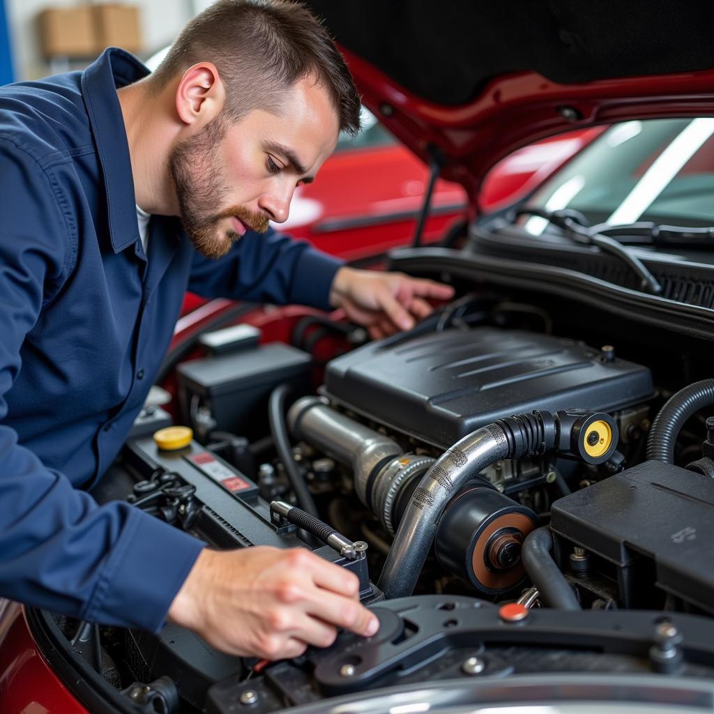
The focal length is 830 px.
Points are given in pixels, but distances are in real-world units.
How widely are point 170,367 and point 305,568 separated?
122 cm

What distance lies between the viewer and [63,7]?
687 centimetres

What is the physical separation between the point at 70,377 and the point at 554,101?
1069mm

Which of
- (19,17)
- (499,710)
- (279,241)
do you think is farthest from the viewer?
(19,17)

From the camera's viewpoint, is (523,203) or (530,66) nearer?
(530,66)

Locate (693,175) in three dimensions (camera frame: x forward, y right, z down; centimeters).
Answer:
(181, 73, -40)

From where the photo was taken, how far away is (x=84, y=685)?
105 cm

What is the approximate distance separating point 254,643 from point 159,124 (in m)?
0.89

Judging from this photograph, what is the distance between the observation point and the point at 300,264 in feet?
6.41

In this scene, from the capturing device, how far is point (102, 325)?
1360 mm

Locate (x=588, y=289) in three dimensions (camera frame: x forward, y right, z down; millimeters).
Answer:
(1504, 421, -122)

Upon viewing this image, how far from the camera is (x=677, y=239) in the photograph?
157cm

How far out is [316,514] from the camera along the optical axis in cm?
153

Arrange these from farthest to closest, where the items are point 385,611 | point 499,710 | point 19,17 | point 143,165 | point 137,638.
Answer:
1. point 19,17
2. point 143,165
3. point 137,638
4. point 385,611
5. point 499,710

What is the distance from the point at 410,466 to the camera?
1.27 meters

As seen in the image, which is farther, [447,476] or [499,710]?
[447,476]

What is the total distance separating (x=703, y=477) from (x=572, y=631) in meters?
0.32

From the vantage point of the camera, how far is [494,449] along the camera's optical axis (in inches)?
45.0

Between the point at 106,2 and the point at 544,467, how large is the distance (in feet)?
22.8

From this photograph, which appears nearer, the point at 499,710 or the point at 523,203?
the point at 499,710

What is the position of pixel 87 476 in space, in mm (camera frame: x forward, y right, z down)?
(1532, -498, 221)

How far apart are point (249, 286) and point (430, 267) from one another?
0.43 m

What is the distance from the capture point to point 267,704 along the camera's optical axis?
0.89m
